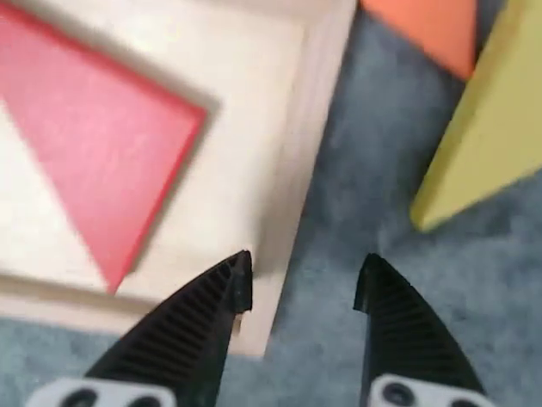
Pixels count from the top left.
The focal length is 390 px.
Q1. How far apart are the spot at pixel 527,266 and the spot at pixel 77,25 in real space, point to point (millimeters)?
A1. approximately 161 mm

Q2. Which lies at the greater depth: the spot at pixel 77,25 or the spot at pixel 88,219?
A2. the spot at pixel 88,219

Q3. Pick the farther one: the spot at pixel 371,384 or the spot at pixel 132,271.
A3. the spot at pixel 132,271

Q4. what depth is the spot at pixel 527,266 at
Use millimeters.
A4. approximately 136 mm

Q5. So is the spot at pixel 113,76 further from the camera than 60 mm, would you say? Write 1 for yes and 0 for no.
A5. 1

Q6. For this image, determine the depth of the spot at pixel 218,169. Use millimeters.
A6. approximately 124 mm

